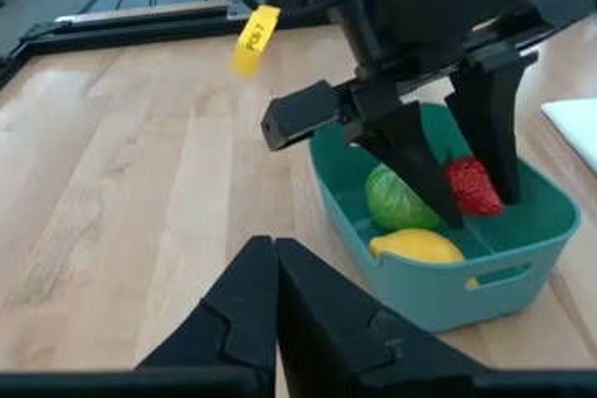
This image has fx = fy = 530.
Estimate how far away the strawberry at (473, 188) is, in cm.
27.8
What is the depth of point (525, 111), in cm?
45.7
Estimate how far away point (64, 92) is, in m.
0.622
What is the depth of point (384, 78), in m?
0.270
